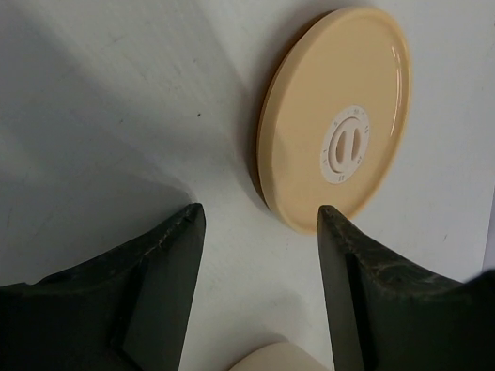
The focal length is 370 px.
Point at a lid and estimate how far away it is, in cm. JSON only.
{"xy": [336, 101], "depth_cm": 17.7}
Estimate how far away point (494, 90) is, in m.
0.408
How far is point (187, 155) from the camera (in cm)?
13.9
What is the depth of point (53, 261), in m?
0.115
